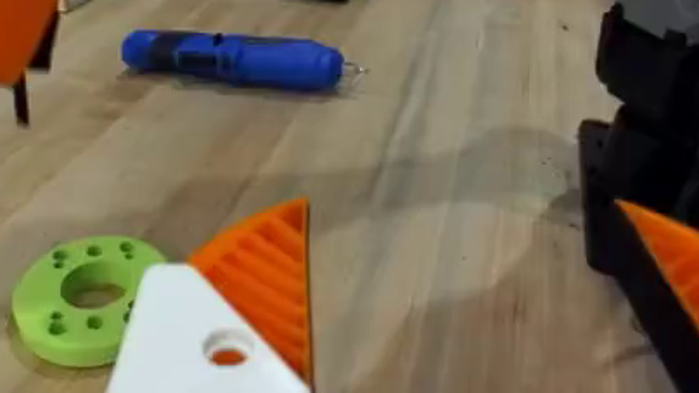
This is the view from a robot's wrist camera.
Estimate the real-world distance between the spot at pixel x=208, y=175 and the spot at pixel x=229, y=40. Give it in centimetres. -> 16.1 cm.
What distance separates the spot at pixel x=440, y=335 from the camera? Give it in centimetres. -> 37.6 cm.
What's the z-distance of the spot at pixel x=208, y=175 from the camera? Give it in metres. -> 0.475 m.
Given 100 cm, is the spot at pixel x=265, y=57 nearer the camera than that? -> Yes.
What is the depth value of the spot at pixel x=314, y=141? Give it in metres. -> 0.528 m.
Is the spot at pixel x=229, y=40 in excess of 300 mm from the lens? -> Yes.
